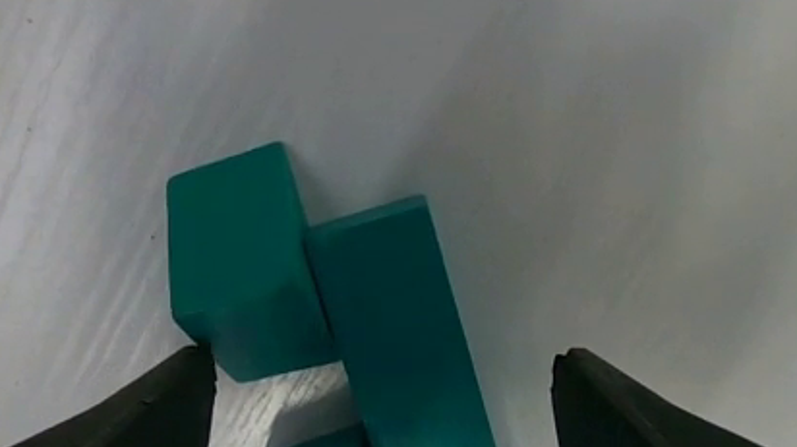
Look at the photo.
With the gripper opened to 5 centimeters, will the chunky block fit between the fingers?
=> Yes.
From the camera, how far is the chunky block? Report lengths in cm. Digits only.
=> 14.0
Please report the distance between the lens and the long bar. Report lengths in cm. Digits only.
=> 15.2
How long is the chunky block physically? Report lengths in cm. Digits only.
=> 4.4
